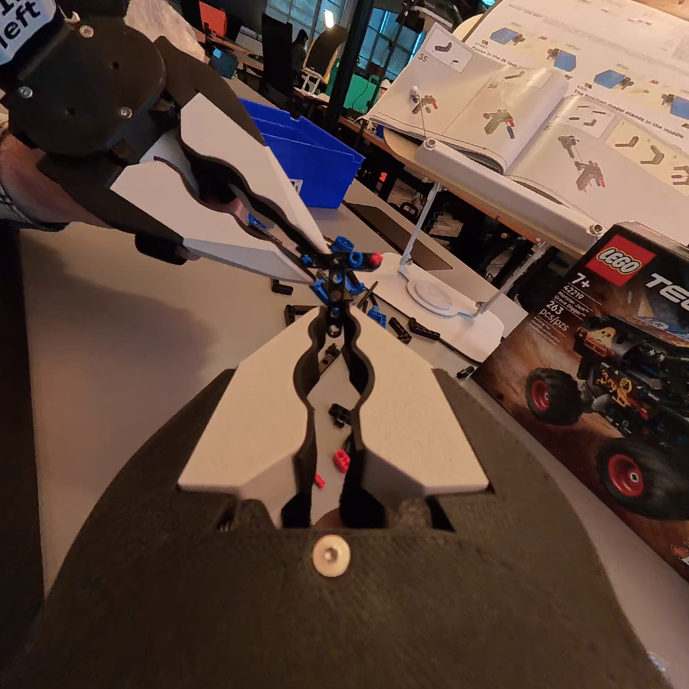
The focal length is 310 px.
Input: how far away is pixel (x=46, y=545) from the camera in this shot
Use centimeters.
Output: Roughly 14.1 centimeters.
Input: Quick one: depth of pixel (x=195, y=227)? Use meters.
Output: Roughly 0.145 meters from the viewpoint.
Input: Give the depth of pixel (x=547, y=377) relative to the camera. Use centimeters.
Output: Around 30.8 centimeters.
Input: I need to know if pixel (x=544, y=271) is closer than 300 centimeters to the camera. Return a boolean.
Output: true
